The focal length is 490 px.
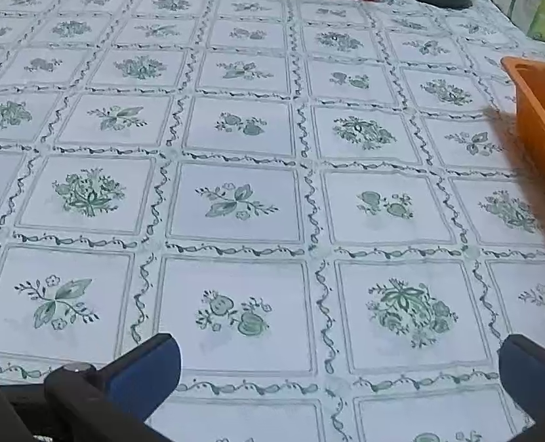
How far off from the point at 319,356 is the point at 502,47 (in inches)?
19.15

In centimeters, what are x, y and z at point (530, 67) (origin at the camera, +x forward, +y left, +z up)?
(37.8, -22.7, 14.0)

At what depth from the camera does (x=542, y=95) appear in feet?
1.283

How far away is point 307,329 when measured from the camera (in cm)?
24.6

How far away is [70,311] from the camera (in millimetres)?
239

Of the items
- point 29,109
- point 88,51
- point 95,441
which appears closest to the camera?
point 95,441

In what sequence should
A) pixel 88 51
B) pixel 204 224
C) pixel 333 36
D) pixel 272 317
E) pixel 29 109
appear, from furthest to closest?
pixel 333 36
pixel 88 51
pixel 29 109
pixel 204 224
pixel 272 317

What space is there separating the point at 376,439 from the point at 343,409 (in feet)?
0.069

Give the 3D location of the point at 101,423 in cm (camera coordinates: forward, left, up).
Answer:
(7.6, 3.1, -3.5)

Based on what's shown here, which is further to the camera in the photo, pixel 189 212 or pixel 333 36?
pixel 333 36

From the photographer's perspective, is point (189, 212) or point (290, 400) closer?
point (290, 400)

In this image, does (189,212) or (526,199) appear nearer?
(189,212)

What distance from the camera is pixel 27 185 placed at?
297 mm

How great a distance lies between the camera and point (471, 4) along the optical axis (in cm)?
64.6

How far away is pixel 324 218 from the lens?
0.303 m

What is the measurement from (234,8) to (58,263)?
0.396m

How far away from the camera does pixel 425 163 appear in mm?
356

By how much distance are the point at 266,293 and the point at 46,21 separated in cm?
42.6

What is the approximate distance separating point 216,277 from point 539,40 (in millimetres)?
606

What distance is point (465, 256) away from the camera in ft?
0.942

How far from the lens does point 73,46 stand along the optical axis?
17.19 inches

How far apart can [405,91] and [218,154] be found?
0.656 feet

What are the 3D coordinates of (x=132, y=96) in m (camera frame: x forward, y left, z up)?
(0.382, 0.117, 0.101)
